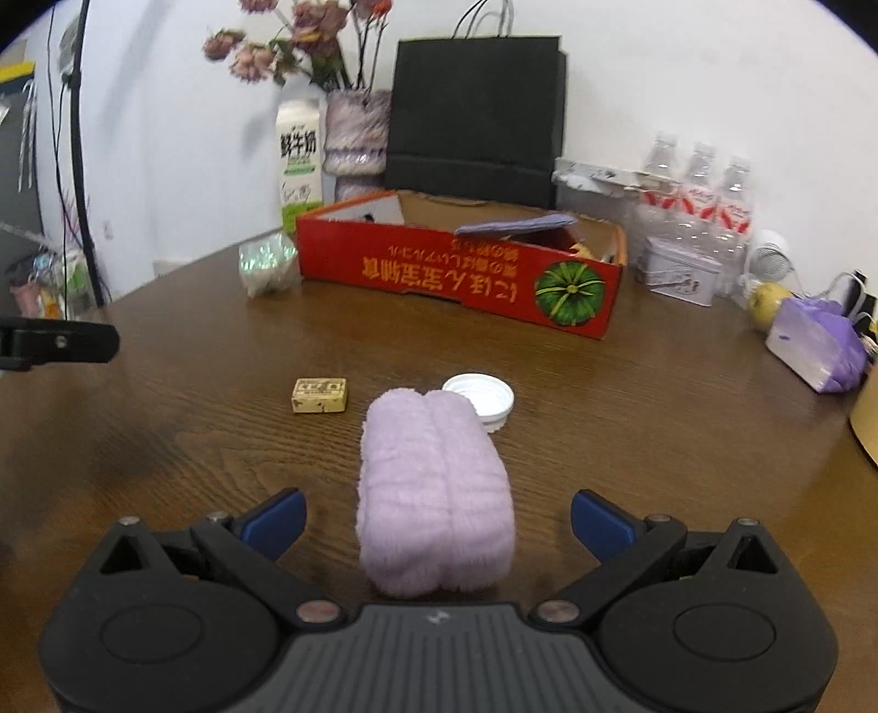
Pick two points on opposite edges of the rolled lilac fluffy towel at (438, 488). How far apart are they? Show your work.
Actual span ≈ 5.3 cm
Endpoints: (358, 497), (508, 481)
Span in pixels = √((508 - 358)² + (497 - 481)²) = 151 px
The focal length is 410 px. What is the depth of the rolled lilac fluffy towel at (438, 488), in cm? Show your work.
Distance from the camera = focal length × actual span / span in pixels = 410 × 5.3 / 151 = 14.4 cm
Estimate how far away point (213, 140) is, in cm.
74.7
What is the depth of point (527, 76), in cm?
39.8
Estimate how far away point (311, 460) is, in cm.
20.4
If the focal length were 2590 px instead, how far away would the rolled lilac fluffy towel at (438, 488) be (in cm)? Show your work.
Distance from the camera = focal length × actual span / span in pixels = 2590 × 5.3 / 151 = 90.9 cm
